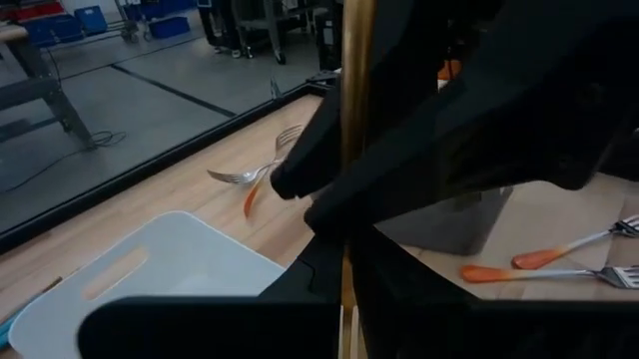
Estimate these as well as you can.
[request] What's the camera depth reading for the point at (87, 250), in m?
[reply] 0.37
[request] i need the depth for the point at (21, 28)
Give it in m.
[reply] 2.17
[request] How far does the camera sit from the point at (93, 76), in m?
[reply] 3.77
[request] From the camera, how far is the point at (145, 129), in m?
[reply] 2.56
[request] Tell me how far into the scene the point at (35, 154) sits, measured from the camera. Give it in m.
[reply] 2.37
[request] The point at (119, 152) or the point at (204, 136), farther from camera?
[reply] point at (119, 152)
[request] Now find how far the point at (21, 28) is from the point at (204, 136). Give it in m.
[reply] 2.63
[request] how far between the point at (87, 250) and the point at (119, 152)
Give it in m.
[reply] 2.28
